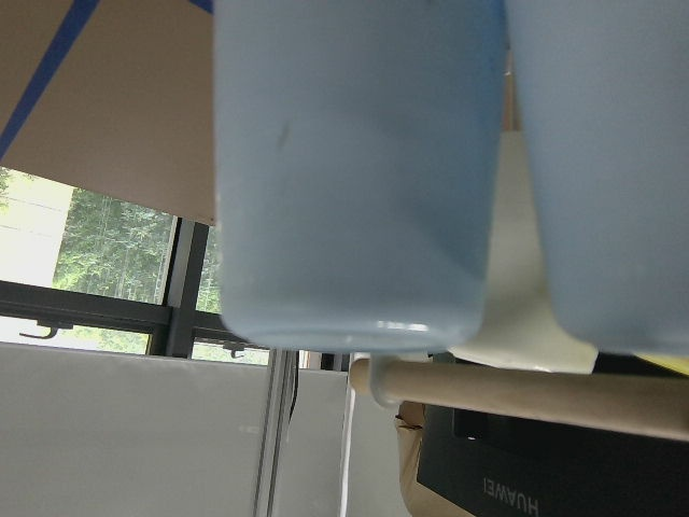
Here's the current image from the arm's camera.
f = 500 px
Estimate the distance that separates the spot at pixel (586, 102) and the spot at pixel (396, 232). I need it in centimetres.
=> 4
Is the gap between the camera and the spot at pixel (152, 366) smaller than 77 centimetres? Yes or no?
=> No
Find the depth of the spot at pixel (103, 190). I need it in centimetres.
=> 56
